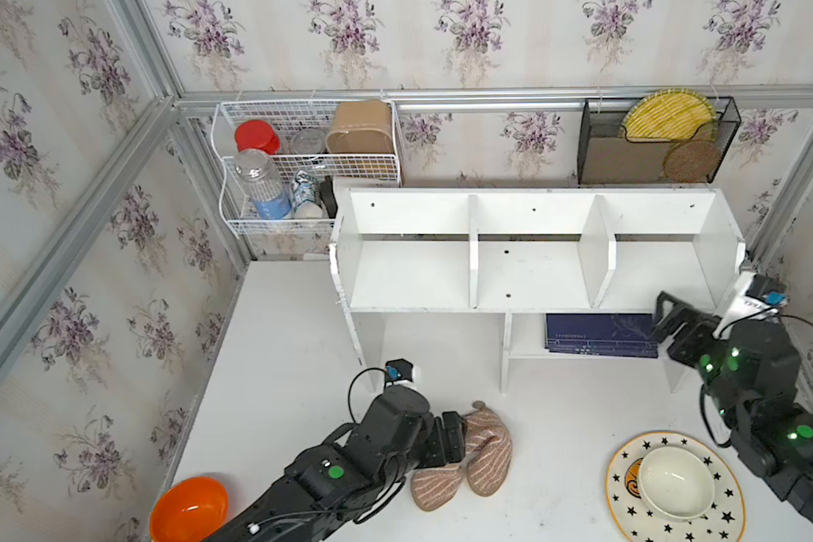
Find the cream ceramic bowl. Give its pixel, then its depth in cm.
(675, 481), 87.9 cm
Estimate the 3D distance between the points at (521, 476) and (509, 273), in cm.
33.9
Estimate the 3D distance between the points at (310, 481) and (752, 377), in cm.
46.7
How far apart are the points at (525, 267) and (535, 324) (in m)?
0.13
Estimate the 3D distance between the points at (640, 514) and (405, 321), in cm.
57.8
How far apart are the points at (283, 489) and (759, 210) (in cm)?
111.8
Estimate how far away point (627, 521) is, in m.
0.84
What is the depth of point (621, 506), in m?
0.86
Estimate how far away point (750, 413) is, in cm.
56.3
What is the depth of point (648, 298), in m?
0.82
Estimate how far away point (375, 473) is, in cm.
58.8
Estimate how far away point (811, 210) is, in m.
1.11
